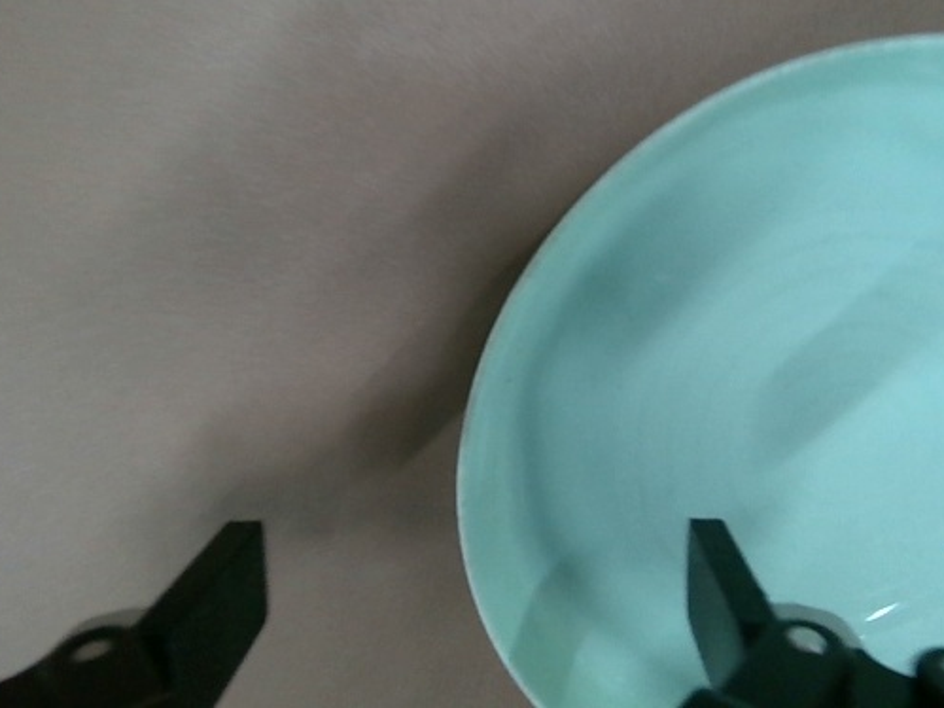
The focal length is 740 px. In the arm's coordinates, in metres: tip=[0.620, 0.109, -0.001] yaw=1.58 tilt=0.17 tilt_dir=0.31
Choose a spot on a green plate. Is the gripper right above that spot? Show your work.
Green plate: at (821, 324)
Going straight down, the gripper lands at: (476, 539)
Gap right in the picture ~ 0.076 m
Gap up in the picture ~ 0.047 m
Picture right, in the arm's axes = (cos(yaw), sin(yaw)) = (cos(1.58), sin(1.58)) = (-0.009, 1.000)
Picture up, in the arm's axes = (-sin(yaw), cos(yaw)) = (-1.000, -0.009)
Move = gap right * picture right + gap up * picture up = 0.076 * (-0.009, 1.000) + 0.047 * (-1.000, -0.009) = (-0.048, 0.076) m
Target = tip + move = (0.620, 0.109) + (-0.048, 0.076) = (0.572, 0.185) m
Distance to move = sqrt((-0.048)**2 + 0.076**2) = 0.090 m
Lined up (within 0.02 m)? 0.090 >= 0.02, so no
